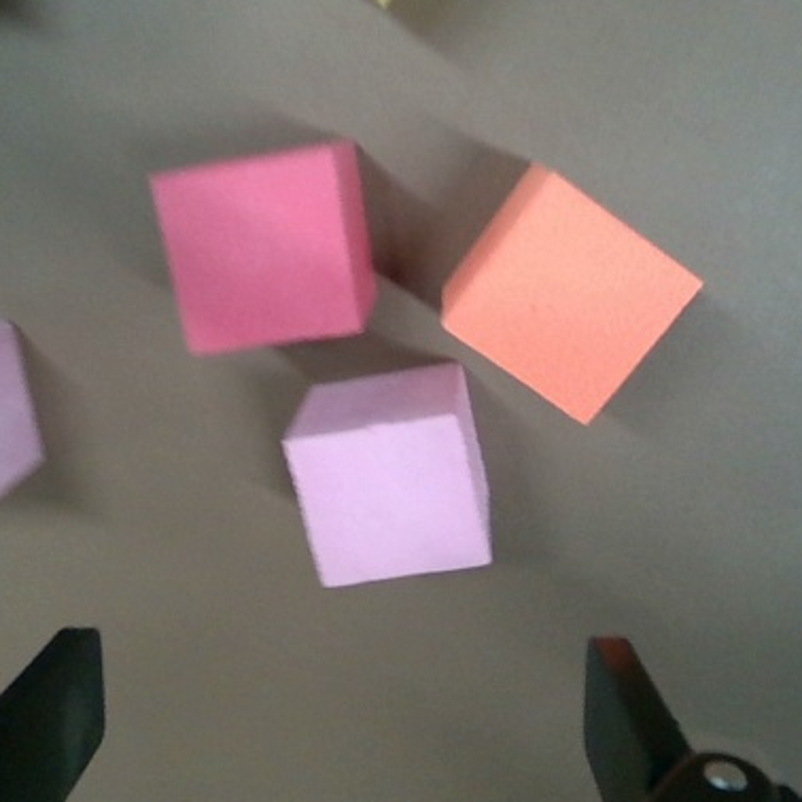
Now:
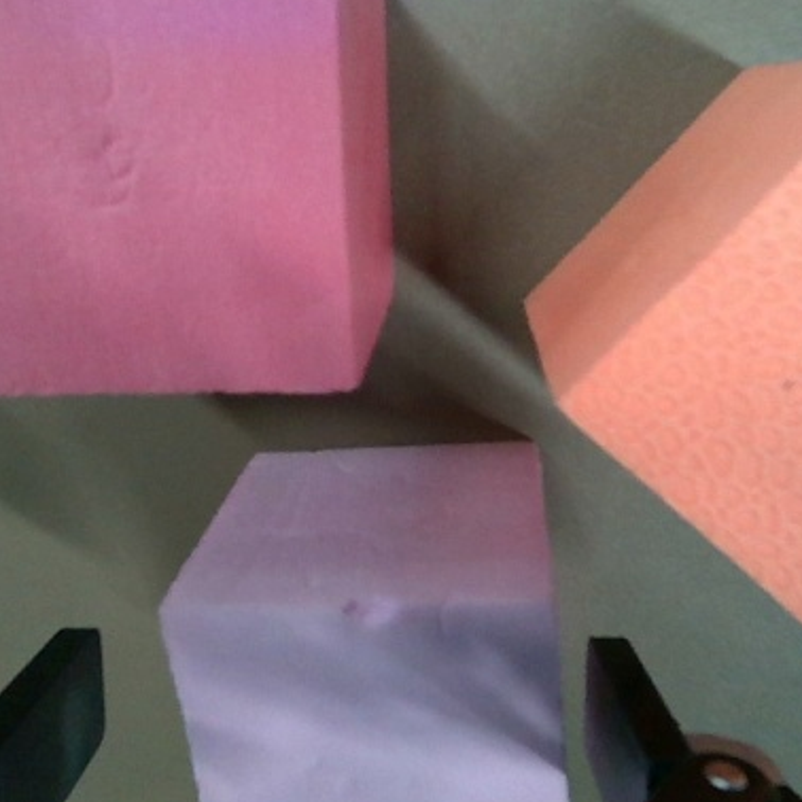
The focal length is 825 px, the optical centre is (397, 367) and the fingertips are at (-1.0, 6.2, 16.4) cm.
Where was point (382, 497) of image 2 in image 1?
[381, 393]
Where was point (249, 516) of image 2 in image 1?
[319, 407]
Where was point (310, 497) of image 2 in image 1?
[346, 397]
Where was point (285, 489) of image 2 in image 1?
[333, 396]
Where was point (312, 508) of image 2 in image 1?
[348, 401]
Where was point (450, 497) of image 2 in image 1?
[414, 388]
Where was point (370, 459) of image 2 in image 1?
[373, 380]
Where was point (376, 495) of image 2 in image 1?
[378, 392]
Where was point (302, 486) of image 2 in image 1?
[341, 394]
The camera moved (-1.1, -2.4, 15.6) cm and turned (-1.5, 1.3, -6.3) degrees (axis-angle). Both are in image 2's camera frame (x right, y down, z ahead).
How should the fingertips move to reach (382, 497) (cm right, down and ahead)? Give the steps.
In image 1: (381, 393)
Lens distortion: small
Corrected for the turn = (381, 393) rotated by (1.5, -1.3, 6.3) degrees = (361, 369)
Parallax in y = 369 - 497 = -128 px
Pixels from centre = 369 - 367 = 2 px
Depth = (focal length * move down - pixels from centre * move ahead) / parallax = (825 * (-2.4) - 2 * 15.6) / (-128) = (-1980 - 31.2) / (-128) = -2011.2 / (-128) = 15.7 cm
Right of the camera = (x - centre x) * depth / focal length = (382 - 397) * 15.7 / 825 = -0.3 cm
Down from the camera = (y - centre y) * depth / focal length = (497 - 367) * 15.7 / 825 = 2.5 cm
From the fingertips = (right, down, depth) - fingertips = (-0.3, 2.5, 15.7) - (-1.0, 6.2, 16.4) = (0.7, -3.7, -0.7) cm
Between the fingers? no
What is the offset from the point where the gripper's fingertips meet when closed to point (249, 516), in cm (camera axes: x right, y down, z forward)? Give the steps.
In image 1: (319, 407)
Lens distortion: small
Corrected for the turn = (319, 407) rotated by (1.5, -1.3, 6.3) degrees = (297, 376)
Parallax in y = 376 - 516 = -140 px
Pixels from centre = 376 - 367 = 9 px
Depth = (focal length * move down - pixels from centre * move ahead) / parallax = (825 * (-2.4) - 9 * 15.6) / (-140) = (-1980 - 140.4) / (-140) = -2120.4 / (-140) = 15.1 cm
Right of the camera = (x - centre x) * depth / focal length = (249 - 397) * 15.1 / 825 = -2.7 cm
Down from the camera = (y - centre y) * depth / focal length = (516 - 367) * 15.1 / 825 = 2.7 cm
From the fingertips = (right, down, depth) - fingertips = (-2.7, 2.7, 15.1) - (-1.0, 6.2, 16.4) = (-1.7, -3.5, -1.3) cm
Between the fingers? no
